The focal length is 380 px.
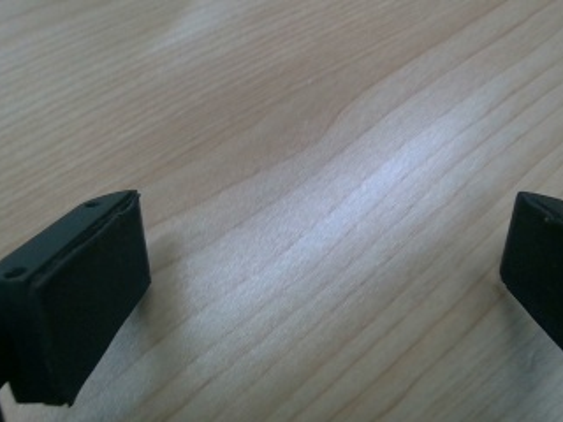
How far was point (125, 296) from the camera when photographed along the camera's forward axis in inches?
3.21

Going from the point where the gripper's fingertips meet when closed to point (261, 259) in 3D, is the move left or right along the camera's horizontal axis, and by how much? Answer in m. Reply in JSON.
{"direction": "left", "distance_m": 0.021}

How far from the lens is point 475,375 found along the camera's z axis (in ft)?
0.298

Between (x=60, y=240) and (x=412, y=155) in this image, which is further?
(x=412, y=155)

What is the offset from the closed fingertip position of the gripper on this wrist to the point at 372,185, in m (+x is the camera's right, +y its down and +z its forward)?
(0.011, -0.010, 0.000)

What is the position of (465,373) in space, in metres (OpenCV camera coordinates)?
(0.045, 0.040, 0.091)

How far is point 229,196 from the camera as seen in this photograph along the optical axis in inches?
4.38

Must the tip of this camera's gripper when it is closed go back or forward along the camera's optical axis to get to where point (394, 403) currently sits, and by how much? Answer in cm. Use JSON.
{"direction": "back", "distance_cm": 2.2}

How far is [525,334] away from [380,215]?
48 mm

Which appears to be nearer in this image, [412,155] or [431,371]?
[431,371]

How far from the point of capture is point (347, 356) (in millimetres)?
94

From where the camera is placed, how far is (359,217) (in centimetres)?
10.8

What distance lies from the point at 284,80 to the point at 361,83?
0.026m

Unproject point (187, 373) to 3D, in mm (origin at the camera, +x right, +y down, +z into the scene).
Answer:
(-23, 40, 94)

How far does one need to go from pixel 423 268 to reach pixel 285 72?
77 mm

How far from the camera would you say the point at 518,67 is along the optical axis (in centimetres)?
12.7

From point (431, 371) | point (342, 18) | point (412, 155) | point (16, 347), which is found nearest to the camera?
point (16, 347)

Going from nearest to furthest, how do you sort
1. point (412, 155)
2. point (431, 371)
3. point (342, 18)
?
point (431, 371), point (412, 155), point (342, 18)

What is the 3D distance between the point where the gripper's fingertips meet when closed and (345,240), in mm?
9

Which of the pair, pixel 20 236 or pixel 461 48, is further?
pixel 461 48

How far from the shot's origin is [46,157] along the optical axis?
0.118m

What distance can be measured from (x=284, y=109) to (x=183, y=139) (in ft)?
0.107

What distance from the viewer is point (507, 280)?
9.6 cm

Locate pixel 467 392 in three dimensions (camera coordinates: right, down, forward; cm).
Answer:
(4.5, 4.4, 9.0)

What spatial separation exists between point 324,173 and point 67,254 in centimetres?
7.1

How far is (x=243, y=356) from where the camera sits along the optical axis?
0.311 ft

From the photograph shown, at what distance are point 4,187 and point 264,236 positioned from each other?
0.077 m
